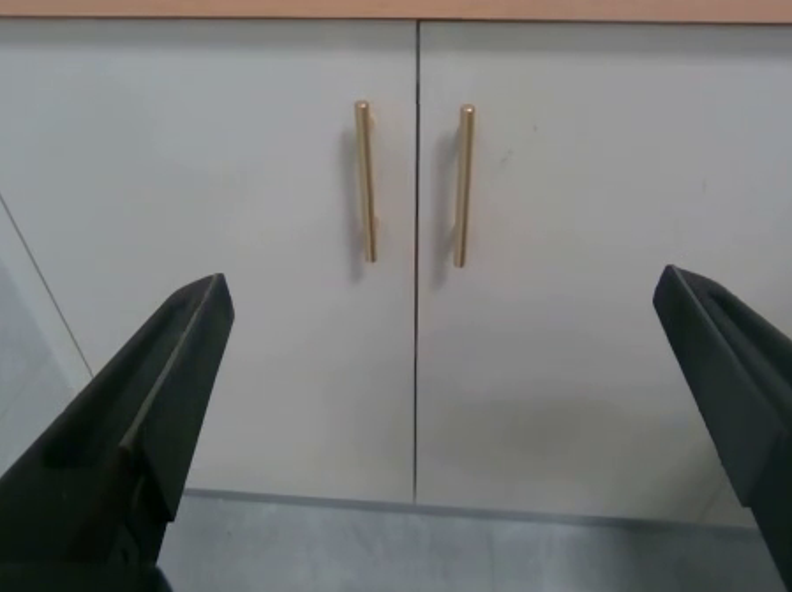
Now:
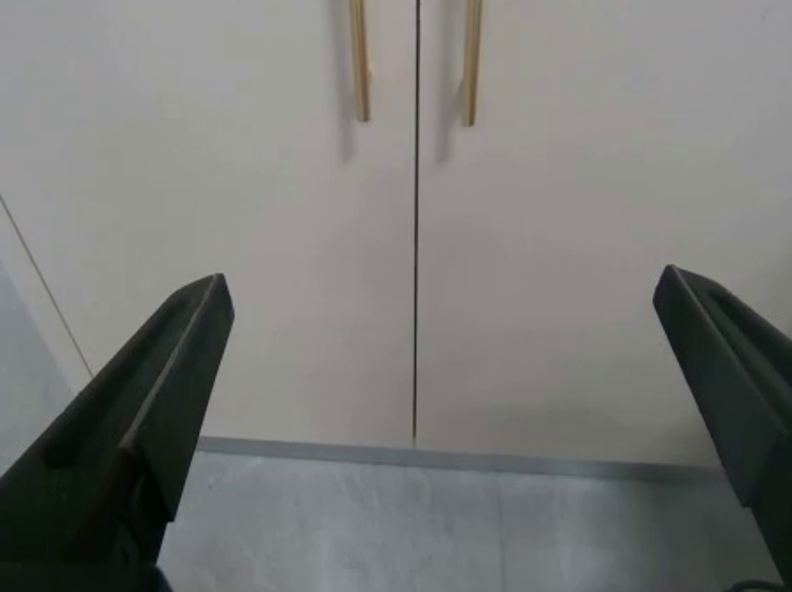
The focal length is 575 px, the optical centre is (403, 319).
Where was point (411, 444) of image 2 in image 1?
[411, 499]
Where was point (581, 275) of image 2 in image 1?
[559, 370]
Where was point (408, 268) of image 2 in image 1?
[409, 363]
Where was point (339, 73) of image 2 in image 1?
[350, 218]
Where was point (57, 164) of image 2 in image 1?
[104, 279]
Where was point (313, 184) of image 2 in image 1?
[326, 298]
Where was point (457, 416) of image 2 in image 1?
[453, 478]
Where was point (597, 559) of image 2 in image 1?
out of view
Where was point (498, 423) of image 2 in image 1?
[489, 484]
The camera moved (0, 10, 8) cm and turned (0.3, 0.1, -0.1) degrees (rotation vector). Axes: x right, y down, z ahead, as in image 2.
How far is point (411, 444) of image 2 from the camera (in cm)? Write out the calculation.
In image 1: (411, 499)
Lens distortion: small
Without the rotation = (411, 499) rotated by (-0.3, -0.1, 0.1) degrees = (410, 502)
Shift in y = 502 − 444 = 58 px
Pixels from centre = 502 − 319 = 183 px
Depth = (focal length × move down − pixels from centre × move ahead) / shift = (575 × 10 − 183 × 8) / 58 = (5750 − 1464) / 58 = 4286 / 58 = 73.9 cm
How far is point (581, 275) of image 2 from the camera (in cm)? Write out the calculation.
In image 1: (559, 370)
Lens distortion: small
Without the rotation = (559, 370) rotated by (-0.3, -0.1, 0.1) degrees = (558, 373)
Shift in y = 373 − 275 = 98 px
Pixels from centre = 373 − 319 = 54 px
Depth = (focal length × move down − pixels from centre × move ahead) / shift = (575 × 10 − 54 × 8) / 98 = (5750 − 432) / 98 = 5318 / 98 = 54.3 cm
